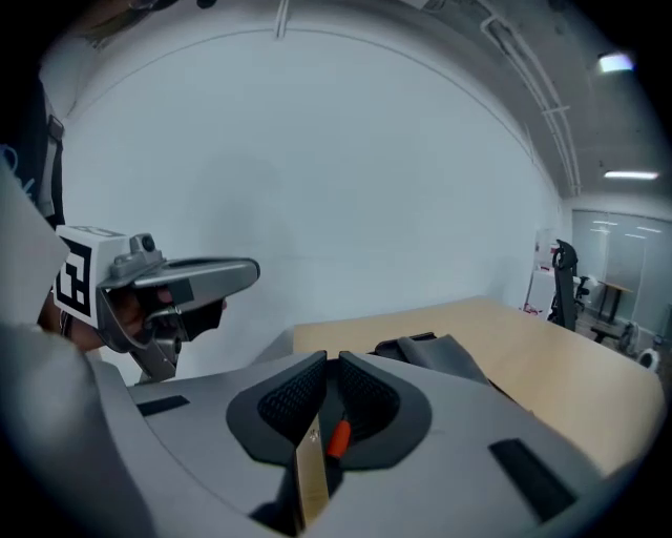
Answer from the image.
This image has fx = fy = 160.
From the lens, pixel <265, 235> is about 452 millimetres away.
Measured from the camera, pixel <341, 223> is 495 millimetres away.
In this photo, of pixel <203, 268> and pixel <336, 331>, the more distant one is pixel <336, 331>.
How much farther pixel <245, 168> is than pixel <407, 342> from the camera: 141 millimetres.
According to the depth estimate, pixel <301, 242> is 481 millimetres from the camera.
